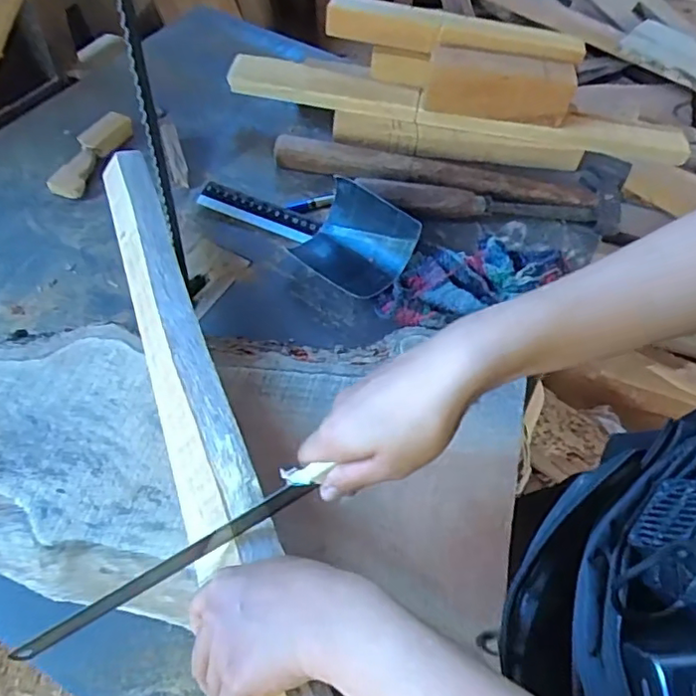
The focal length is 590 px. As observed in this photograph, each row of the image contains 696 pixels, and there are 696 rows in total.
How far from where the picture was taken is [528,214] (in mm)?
647

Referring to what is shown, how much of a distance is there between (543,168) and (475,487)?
0.43 meters

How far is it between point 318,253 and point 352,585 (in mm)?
363

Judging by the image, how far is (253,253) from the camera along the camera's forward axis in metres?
0.59

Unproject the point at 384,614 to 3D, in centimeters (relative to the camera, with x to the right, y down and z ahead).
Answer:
(1.6, 11.8, 26.2)

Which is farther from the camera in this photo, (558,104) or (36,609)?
(558,104)

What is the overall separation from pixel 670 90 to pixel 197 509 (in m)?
1.75

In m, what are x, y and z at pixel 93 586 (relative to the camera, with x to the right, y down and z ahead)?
(-0.170, 0.160, 0.397)

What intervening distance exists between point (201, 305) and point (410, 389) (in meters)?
0.32

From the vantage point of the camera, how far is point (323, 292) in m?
0.56

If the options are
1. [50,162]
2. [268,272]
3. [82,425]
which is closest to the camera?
[82,425]

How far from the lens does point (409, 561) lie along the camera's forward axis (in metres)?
0.41

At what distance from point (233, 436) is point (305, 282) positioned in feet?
0.73

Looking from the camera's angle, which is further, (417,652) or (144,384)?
(144,384)

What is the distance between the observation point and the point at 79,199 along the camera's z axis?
0.62 meters

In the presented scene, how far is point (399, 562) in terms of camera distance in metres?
0.41

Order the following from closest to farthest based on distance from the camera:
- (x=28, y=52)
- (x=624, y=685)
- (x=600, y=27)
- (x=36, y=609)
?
(x=624, y=685), (x=36, y=609), (x=28, y=52), (x=600, y=27)

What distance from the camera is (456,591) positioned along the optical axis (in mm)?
399

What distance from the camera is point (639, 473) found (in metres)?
0.30

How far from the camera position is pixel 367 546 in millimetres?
413

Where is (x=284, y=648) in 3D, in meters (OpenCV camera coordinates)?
(-0.030, 0.144, 0.283)

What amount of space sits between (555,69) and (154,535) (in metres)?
0.61

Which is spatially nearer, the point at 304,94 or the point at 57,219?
the point at 57,219
